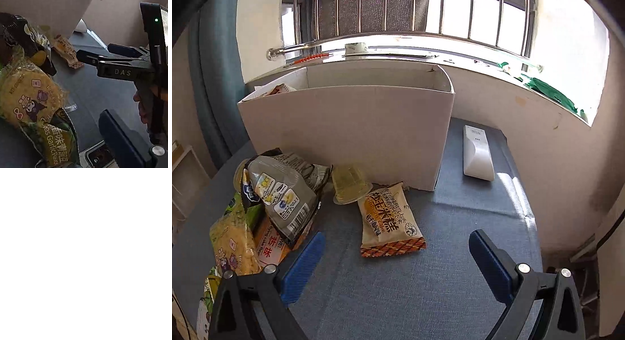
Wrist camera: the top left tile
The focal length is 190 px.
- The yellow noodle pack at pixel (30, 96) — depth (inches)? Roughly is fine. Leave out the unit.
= 8
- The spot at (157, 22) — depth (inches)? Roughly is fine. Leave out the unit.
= 9
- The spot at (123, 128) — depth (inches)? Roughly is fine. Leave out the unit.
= 4
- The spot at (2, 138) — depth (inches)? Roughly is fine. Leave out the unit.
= 7
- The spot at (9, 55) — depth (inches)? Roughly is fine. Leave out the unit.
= 9
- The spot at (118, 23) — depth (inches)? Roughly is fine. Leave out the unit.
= 36
